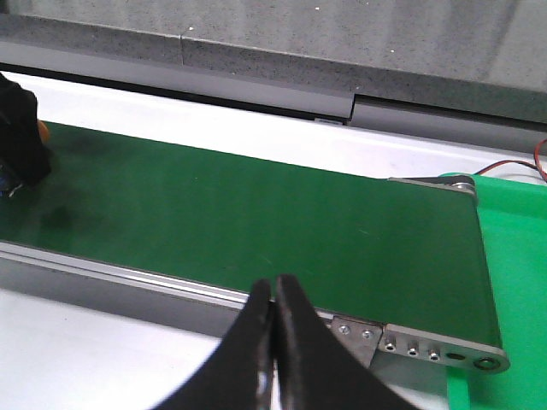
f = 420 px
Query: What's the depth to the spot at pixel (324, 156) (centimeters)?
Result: around 52.2 centimeters
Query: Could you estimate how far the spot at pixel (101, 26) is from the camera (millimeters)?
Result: around 543 millimeters
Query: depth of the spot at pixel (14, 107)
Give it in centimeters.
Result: around 30.5 centimeters
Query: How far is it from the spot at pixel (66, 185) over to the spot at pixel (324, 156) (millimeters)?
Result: around 292 millimeters
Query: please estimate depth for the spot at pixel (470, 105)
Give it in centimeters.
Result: around 50.3 centimeters
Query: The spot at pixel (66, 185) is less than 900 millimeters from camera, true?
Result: yes
